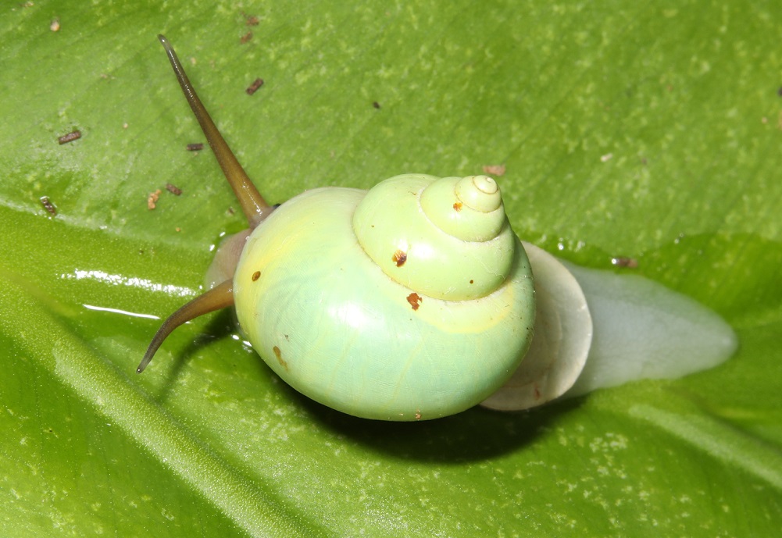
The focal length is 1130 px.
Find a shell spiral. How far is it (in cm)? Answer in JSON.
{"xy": [388, 297], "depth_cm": 9.8}
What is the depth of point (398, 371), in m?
0.10
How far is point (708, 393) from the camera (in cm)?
13.8
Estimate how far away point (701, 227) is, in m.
0.14
